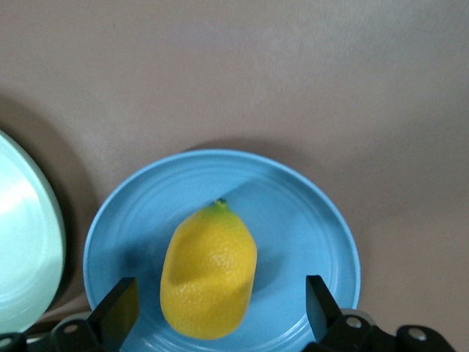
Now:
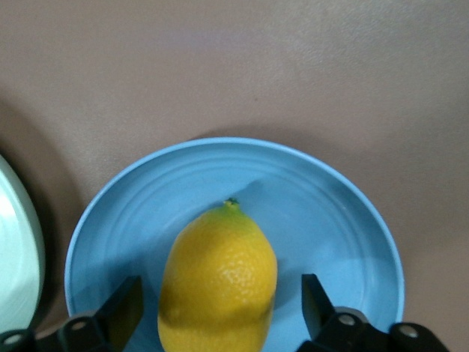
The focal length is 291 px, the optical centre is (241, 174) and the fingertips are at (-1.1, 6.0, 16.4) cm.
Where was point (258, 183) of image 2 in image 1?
[244, 185]
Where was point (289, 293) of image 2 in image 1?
[269, 277]
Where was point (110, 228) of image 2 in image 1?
[120, 221]
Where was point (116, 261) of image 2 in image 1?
[126, 246]
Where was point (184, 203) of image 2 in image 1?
[183, 201]
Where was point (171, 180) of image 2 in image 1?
[171, 183]
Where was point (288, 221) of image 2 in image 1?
[268, 217]
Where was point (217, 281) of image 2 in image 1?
[207, 263]
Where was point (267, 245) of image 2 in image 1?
[249, 236]
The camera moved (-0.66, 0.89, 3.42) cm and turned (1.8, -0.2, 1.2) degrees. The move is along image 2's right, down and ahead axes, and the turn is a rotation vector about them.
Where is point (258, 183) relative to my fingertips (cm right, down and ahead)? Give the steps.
Match in image 1: (244, 185)
Lens distortion: small, but there's too little parallax to triangulate reliably
Depth by eye ≈ 16.1 cm
Right of the camera = (x - centre x) · depth / focal length = (258 - 241) · 16.1 / 291 = 0.9 cm
Down from the camera = (y - centre y) · depth / focal length = (183 - 174) · 16.1 / 291 = 0.5 cm
From the fingertips = (right, down, depth) - fingertips = (0.9, 0.5, 16.1) - (-1.1, 6.0, 16.4) = (2.0, -5.5, -0.3) cm
Between the fingers? no
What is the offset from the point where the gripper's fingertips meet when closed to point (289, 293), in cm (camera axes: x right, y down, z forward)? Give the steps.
Match in image 1: (269, 277)
Lens distortion: small
With the camera's turn undone = (269, 277) rotated by (-1.8, 0.2, -1.2) degrees = (273, 287)
Parallax in x = 273 - 289 = -16 px
Pixels from centre = 273 - 241 = 32 px
Depth = (focal length · move right - pixels from centre · move ahead) / parallax = (291 · (-0.66) - 32 · 3.42) / (-16) = (-192.06 - 109.44) / (-16) = -301.5 / (-16) = 18.8 cm
Right of the camera = (x - centre x) · depth / focal length = (289 - 241) · 18.8 / 291 = 3.1 cm
Down from the camera = (y - centre y) · depth / focal length = (293 - 174) · 18.8 / 291 = 7.7 cm
From the fingertips = (right, down, depth) - fingertips = (3.1, 7.7, 18.8) - (-1.1, 6.0, 16.4) = (4.2, 1.7, 2.4) cm
Between the fingers? no
